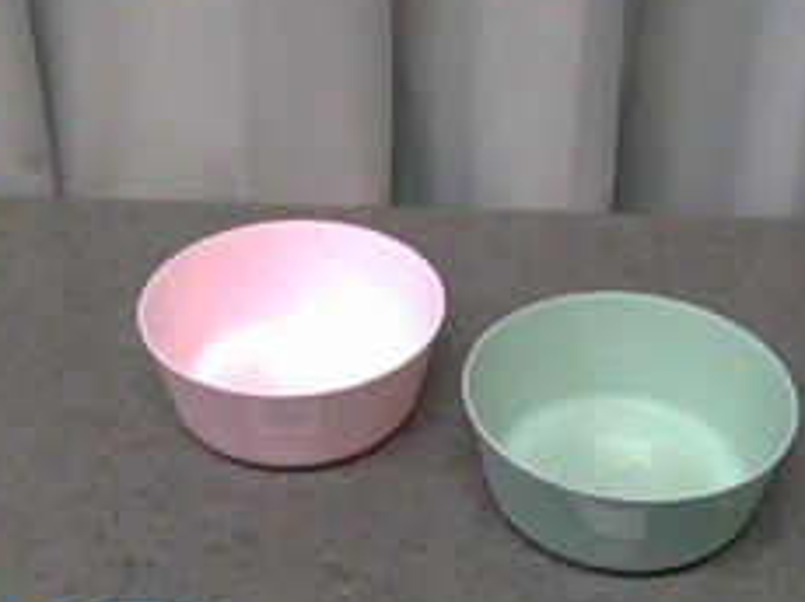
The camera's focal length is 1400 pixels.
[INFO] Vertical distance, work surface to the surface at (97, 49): 3.1 in
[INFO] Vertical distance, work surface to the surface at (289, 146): 1.3 in
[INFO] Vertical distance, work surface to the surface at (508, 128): 1.5 in
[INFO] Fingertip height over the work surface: 11.0 in
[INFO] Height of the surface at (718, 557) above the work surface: 0.0 in
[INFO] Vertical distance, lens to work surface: 13.8 in
